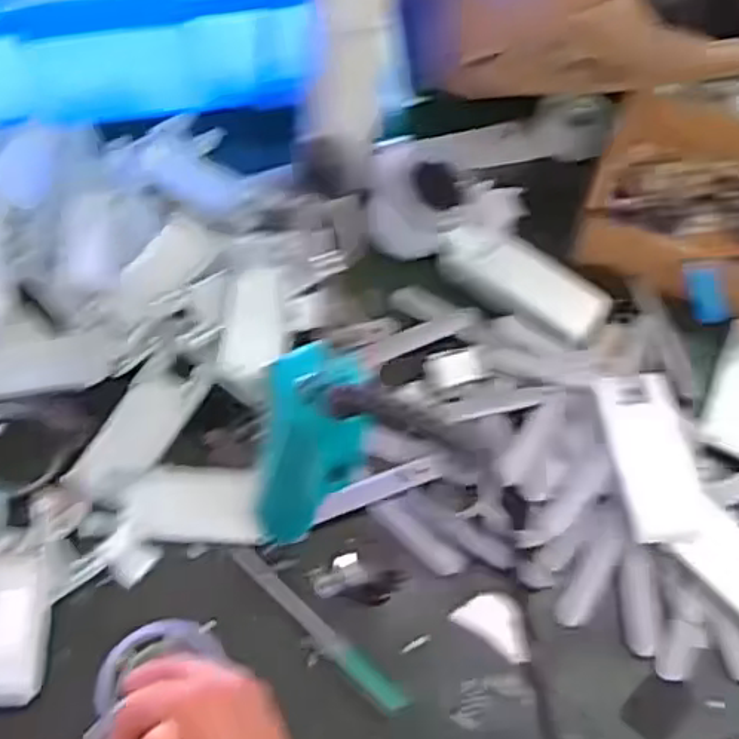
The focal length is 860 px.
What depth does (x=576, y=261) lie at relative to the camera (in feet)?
1.986

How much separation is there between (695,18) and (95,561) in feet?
1.668

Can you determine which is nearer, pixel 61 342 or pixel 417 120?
pixel 61 342

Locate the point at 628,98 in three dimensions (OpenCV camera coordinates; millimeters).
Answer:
(183, -193, 630)

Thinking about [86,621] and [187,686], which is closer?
[187,686]

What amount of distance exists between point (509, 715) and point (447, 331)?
9.16 inches

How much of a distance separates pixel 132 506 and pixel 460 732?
21.4cm

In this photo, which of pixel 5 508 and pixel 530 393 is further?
pixel 530 393

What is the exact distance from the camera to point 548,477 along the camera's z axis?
19.44 inches

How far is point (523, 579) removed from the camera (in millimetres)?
491

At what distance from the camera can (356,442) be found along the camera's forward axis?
0.317 m

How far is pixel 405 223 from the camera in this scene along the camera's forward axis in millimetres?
594

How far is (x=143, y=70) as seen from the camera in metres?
0.612

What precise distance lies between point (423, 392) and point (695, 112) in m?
0.298

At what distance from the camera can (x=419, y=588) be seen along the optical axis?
47.8 centimetres

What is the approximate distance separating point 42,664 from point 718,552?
1.207ft

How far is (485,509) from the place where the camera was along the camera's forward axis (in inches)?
19.34

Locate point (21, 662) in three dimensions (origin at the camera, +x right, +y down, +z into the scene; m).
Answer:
(-0.181, 0.152, 0.435)

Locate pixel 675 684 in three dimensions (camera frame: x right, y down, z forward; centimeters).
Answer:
(16.1, 16.7, 47.2)

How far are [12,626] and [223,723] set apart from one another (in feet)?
0.502

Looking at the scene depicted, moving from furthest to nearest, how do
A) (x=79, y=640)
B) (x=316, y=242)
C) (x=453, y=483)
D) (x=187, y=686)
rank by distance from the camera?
(x=316, y=242)
(x=453, y=483)
(x=79, y=640)
(x=187, y=686)

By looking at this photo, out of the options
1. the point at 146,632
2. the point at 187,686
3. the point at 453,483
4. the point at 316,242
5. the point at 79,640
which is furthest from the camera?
the point at 316,242

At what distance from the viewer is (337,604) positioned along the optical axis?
0.471m
